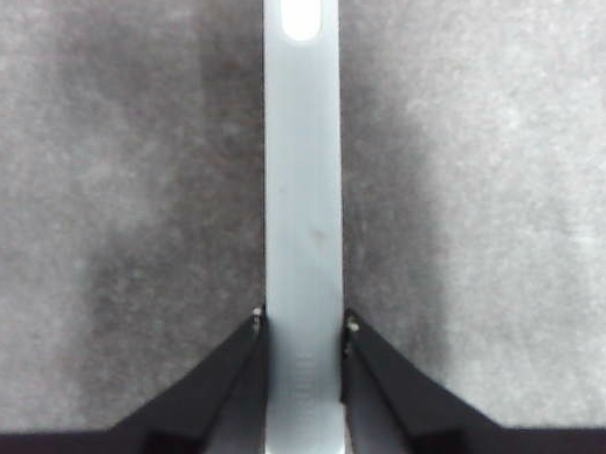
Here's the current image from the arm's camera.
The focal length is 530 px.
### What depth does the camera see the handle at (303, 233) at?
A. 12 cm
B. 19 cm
A.

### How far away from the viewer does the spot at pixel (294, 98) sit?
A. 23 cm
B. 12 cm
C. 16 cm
B.

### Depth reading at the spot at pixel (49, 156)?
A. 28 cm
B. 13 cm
B.

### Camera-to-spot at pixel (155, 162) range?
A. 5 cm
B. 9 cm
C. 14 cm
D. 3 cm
C.

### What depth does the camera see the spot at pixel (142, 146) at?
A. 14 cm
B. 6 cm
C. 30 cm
A.

